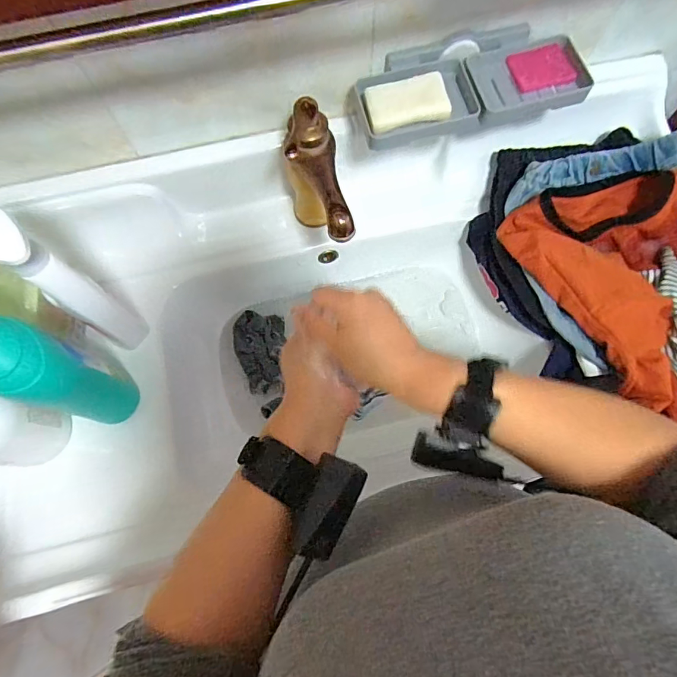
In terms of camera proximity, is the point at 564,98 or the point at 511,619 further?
the point at 564,98

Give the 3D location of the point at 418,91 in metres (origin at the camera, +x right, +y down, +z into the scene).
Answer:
(0.090, -0.279, 0.501)

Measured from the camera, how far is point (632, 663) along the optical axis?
0.167m

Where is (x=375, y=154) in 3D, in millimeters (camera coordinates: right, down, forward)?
(52, -261, 631)

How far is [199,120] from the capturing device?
1.774 ft

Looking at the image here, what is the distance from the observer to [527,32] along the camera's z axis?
528 mm

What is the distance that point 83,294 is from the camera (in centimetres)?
46.4

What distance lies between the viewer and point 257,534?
307 mm

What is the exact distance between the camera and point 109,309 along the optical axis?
1.645ft

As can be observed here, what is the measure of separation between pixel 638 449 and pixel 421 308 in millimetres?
466

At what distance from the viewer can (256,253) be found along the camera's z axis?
65.4 cm

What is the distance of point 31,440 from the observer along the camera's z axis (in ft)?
1.623

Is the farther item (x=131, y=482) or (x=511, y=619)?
(x=131, y=482)

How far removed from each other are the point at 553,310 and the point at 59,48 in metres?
0.593

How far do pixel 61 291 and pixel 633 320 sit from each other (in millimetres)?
609

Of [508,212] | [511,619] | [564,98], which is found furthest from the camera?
[508,212]

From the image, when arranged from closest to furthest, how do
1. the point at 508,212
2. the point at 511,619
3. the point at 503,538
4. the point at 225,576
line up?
the point at 511,619
the point at 503,538
the point at 225,576
the point at 508,212

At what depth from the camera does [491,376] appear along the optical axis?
13.46 inches

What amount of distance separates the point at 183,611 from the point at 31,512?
15.79 inches

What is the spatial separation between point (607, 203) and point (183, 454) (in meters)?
0.628

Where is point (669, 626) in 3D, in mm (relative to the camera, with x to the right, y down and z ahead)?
(129, 112, 173)

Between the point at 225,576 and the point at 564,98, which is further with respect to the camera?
the point at 564,98

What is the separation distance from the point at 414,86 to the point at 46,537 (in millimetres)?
696
